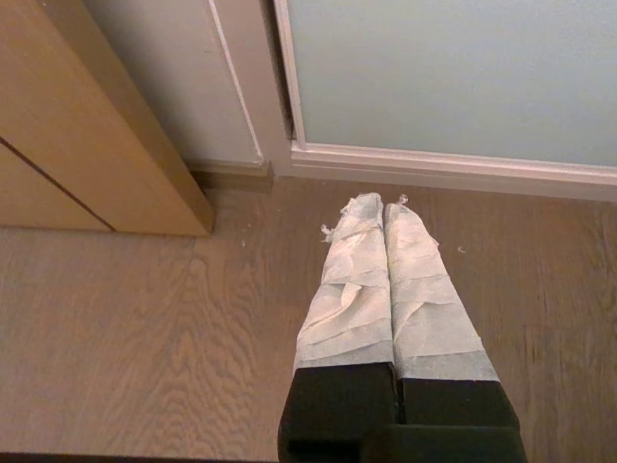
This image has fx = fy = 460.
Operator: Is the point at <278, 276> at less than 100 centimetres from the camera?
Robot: yes
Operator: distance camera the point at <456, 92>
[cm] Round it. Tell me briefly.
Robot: Looks like 56 centimetres.
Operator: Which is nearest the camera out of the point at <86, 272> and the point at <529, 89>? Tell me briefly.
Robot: The closer one is the point at <529, 89>.
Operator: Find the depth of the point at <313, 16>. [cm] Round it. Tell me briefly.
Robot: The depth is 46 centimetres.
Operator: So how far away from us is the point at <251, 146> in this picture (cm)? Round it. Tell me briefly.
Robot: Around 67 centimetres.
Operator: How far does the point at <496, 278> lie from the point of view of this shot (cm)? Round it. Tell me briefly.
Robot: 68 centimetres or so.
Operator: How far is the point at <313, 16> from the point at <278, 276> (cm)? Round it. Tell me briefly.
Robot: It's about 37 centimetres.
